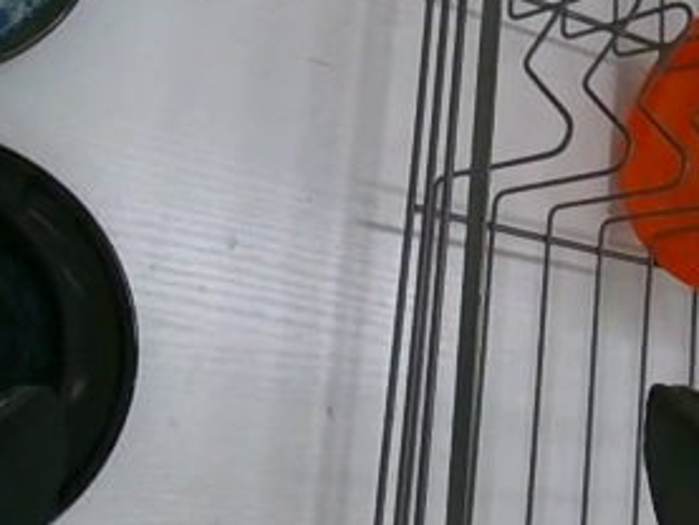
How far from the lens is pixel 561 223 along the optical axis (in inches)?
18.50

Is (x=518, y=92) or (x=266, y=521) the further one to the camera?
(x=518, y=92)

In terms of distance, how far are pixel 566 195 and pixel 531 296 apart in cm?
5.5

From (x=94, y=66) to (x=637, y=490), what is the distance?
312 millimetres

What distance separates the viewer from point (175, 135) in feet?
1.28

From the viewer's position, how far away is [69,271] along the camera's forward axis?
357 mm

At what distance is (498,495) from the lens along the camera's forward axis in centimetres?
43.5

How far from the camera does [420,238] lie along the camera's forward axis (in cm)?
43.5

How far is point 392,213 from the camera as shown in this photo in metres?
0.43

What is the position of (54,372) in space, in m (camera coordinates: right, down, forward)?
(-0.105, 0.039, 0.353)

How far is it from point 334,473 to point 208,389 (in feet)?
0.21

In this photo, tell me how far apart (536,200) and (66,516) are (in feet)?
0.82

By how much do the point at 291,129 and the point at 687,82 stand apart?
0.20 m

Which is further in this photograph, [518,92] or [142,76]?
[518,92]

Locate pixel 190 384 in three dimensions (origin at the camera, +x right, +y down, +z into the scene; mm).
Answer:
(-61, 47, 380)

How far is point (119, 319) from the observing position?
36.1 centimetres

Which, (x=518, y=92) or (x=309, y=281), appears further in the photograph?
(x=518, y=92)

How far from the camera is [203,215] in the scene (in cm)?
39.2

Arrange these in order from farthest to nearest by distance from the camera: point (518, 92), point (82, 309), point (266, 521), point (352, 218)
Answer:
point (518, 92) > point (352, 218) > point (266, 521) > point (82, 309)

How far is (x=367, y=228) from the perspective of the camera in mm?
423

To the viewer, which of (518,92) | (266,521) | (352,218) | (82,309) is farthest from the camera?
(518,92)

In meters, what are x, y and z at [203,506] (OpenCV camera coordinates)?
(-0.056, 0.093, 0.375)

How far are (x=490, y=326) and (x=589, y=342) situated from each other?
57mm
